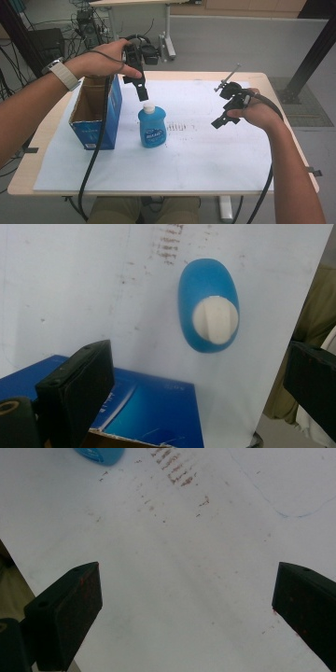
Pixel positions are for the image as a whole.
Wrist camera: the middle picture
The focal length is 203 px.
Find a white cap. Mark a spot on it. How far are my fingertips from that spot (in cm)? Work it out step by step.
Where the fingertips would meet: at (195, 349), depth ≈ 11.4 cm
White cap: at (215, 319), depth ≈ 14.1 cm
Forward = object depth − fingertip depth = 14.1 − 11.4 = 2.7 cm
Right of the fingertips ≈ 1.6 cm
Down from the fingertips ≈ -1.9 cm
Total distance = √(forward² + right² + down²) = √(2.7² + 1.6² + (-1.9)²) = 3.7 cm
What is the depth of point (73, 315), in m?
0.33
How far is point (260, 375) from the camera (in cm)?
36.8
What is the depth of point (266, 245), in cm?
32.2
